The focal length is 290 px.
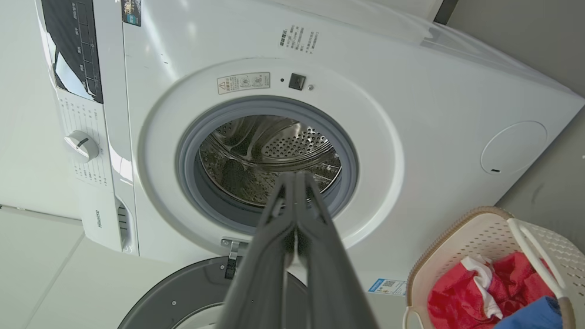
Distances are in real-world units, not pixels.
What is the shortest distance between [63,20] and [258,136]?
604mm

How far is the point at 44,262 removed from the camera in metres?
1.199

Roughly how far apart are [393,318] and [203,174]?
734 mm

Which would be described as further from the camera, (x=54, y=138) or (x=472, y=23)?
(x=54, y=138)

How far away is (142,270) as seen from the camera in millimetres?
1285

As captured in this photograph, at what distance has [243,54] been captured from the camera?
1.288 ft

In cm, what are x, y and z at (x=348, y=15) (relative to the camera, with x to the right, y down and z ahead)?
(8.1, -21.8, 42.3)

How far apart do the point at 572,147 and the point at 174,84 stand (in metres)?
0.663

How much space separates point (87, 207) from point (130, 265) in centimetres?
82.3

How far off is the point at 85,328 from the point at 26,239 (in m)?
0.574

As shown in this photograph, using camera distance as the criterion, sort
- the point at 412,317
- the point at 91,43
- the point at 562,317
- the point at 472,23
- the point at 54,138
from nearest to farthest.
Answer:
the point at 562,317, the point at 91,43, the point at 412,317, the point at 472,23, the point at 54,138

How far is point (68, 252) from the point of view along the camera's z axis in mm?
1272

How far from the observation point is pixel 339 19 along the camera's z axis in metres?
0.375

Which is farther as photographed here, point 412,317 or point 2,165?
point 2,165

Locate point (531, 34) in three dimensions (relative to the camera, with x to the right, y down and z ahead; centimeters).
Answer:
(51.3, -28.0, 60.4)

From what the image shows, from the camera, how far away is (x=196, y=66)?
0.402m

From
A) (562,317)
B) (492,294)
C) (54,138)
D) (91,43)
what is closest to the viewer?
(562,317)

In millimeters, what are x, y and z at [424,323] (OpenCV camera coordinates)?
(262, 316, 567)

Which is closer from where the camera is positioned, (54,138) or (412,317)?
(412,317)

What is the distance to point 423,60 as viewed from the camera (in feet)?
1.317

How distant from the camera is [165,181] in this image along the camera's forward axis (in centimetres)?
55.7

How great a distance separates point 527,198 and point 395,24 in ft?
1.364

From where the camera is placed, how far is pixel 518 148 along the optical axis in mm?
498
